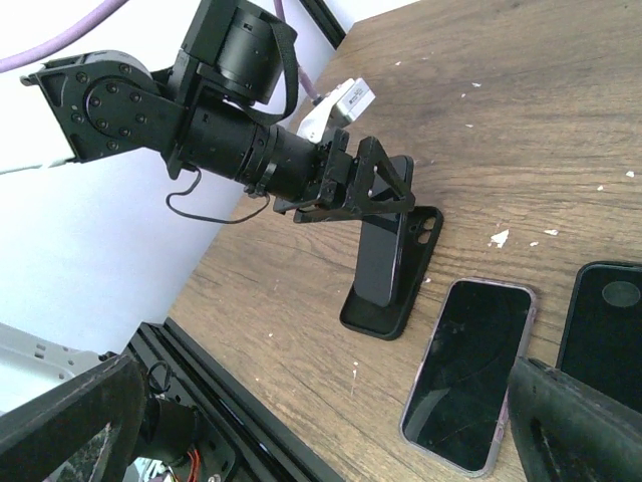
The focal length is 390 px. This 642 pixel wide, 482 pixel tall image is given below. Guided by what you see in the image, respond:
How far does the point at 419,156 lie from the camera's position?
490 millimetres

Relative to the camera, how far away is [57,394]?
72 mm

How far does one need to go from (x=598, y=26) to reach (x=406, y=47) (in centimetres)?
28.9

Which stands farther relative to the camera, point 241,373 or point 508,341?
point 241,373

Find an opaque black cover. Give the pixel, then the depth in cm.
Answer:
[416, 256], 40.4 cm

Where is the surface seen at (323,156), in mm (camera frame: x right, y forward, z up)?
(4, 323, 70)

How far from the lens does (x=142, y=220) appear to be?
69.7 centimetres

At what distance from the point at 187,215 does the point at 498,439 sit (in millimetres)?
621

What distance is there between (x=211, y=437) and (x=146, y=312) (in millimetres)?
359

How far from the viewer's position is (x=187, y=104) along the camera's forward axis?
0.927ft

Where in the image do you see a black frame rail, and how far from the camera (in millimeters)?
(252, 403), 455 millimeters

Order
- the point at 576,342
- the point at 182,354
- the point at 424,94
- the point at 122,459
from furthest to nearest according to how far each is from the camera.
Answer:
1. the point at 182,354
2. the point at 424,94
3. the point at 576,342
4. the point at 122,459

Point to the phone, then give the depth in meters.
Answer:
[380, 265], 0.396 meters

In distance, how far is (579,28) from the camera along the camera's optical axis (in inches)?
17.16

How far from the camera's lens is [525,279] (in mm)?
330

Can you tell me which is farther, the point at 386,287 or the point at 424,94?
the point at 424,94

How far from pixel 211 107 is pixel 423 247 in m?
0.24

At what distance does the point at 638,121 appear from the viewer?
1.110 ft

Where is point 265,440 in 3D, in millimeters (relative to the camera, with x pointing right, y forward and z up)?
(-58, 418, -214)

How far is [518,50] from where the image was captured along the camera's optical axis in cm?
47.8
